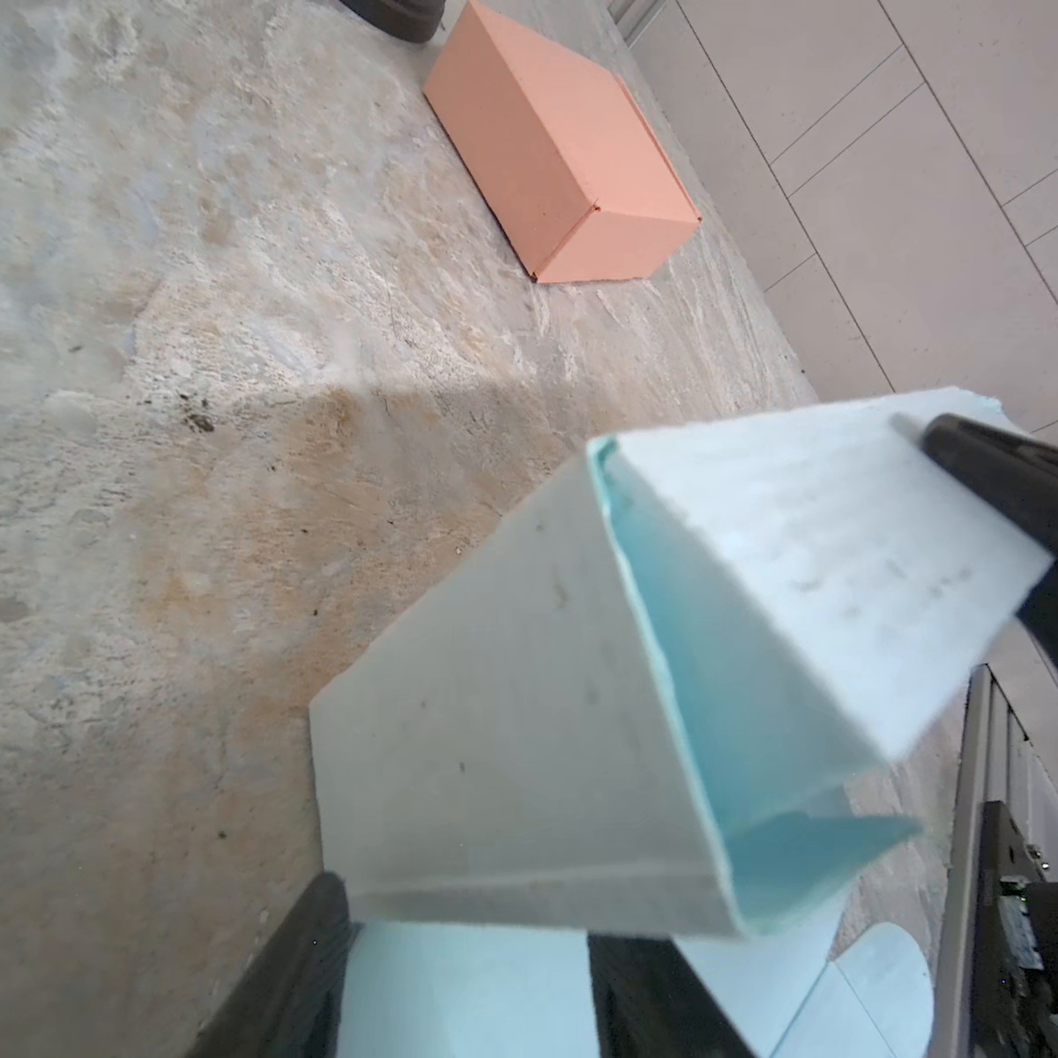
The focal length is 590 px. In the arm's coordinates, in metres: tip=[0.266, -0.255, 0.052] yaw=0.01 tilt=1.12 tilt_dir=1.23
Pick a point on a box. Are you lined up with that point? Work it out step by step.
Box: at (551, 134)
Going straight down, the gripper lands at: (452, 906)
Error right in the image ≈ 0.047 m
Error up in the image ≈ 0.276 m
Image right, in the arm's axes = (cos(yaw), sin(yaw)) = (cos(0.01), sin(0.01)) = (1.000, 0.010)
Image up, in the arm's axes = (-sin(yaw), cos(yaw)) = (-0.010, 1.000)
Move = error right × image right + error up × image up = 0.047 × (1.000, 0.010) + 0.276 × (-0.010, 1.000) = (0.044, 0.276) m
Goal = tip + move = (0.266, -0.255) + (0.044, 0.276) = (0.310, 0.021) m
Length of the move = √(0.044² + 0.276²) = 0.279 m
Lined up (within 0.02 m)? 0.279 ≥ 0.02, so no
